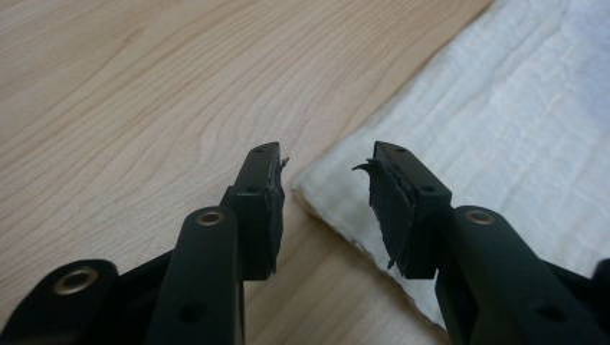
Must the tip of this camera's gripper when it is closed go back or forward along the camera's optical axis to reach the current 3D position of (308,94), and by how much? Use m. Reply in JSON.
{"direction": "forward", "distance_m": 0.036}

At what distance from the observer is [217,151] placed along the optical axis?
0.444 ft

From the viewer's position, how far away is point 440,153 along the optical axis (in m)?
0.139

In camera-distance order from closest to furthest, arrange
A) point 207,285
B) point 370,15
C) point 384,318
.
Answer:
point 207,285, point 384,318, point 370,15

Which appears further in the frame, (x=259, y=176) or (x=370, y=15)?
(x=370, y=15)

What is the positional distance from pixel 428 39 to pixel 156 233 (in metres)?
0.162

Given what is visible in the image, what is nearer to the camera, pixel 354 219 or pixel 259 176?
pixel 259 176

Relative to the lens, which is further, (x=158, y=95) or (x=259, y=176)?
(x=158, y=95)

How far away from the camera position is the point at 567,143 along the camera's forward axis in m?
0.144

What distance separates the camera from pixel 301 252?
0.395ft

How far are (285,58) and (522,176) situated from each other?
123mm

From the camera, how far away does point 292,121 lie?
142 millimetres

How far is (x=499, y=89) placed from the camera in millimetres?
153

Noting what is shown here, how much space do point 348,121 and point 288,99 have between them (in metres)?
0.030

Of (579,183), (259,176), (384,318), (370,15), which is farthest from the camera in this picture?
(370,15)

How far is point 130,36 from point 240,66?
0.198 ft

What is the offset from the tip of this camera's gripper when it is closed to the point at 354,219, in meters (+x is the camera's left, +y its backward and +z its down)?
(-0.010, -0.014, 0.013)

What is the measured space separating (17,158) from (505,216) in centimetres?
20.6

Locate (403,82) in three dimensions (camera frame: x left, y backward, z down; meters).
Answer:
(-0.049, -0.153, -0.044)

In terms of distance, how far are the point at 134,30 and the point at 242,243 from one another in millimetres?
141

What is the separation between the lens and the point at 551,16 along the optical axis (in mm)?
175

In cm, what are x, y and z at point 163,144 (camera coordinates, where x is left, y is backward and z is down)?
(6.1, -13.6, -1.2)

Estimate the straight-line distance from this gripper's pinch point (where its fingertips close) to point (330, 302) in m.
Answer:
0.041

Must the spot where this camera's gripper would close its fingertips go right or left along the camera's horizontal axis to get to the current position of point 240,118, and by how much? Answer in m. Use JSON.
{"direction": "left", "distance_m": 0.039}

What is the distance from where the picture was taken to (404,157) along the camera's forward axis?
3.64 inches

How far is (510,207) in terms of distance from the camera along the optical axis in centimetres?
13.1

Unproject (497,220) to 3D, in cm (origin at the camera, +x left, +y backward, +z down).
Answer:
(-4.4, -7.1, 1.1)
